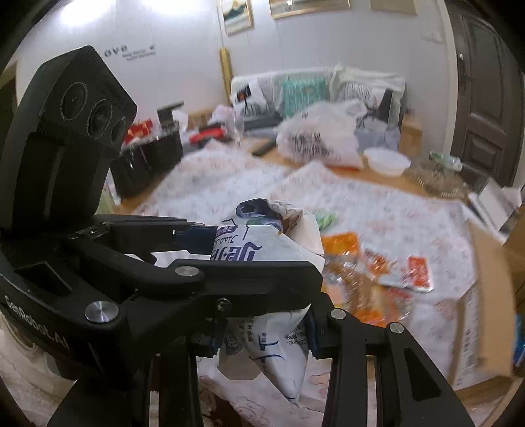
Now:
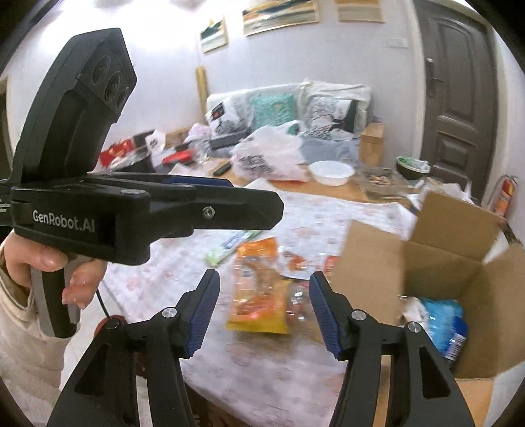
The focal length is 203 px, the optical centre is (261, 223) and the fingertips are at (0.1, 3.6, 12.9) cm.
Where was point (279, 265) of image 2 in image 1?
[364, 268]
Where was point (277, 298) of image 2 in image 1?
[379, 311]
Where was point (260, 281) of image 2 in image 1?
[350, 289]
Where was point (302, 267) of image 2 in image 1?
[386, 270]
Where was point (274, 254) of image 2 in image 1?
[356, 252]
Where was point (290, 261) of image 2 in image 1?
[372, 261]
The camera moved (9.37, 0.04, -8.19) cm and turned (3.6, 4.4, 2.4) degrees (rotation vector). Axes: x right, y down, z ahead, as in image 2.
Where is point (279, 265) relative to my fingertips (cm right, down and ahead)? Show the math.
Match in image 1: (364, 268)
Lens distortion: too large to triangulate
Depth by eye: about 32.7 cm
Right of the camera = (x - centre x) * depth / focal length = (279 - 261) * 32.7 / 203 = 2.9 cm
Down from the camera = (y - centre y) * depth / focal length = (265 - 223) * 32.7 / 203 = 6.8 cm
From the fingertips = (right, down, depth) - fingertips = (2.9, 6.8, 32.7) - (0.1, 3.6, 12.9) = (2.8, 3.2, 19.8) cm
Would the fingertips close on that exact spot? no
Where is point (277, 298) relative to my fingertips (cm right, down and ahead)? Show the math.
Match in image 1: (379, 311)
Lens distortion: too large to triangulate
Depth by eye: about 26.2 cm
Right of the camera: about 2.1 cm
Down from the camera: about 10.2 cm
From the fingertips = (right, down, depth) - fingertips = (2.1, 10.2, 26.2) - (0.1, 3.6, 12.9) = (2.0, 6.6, 13.3) cm
Would the fingertips close on that exact spot? no
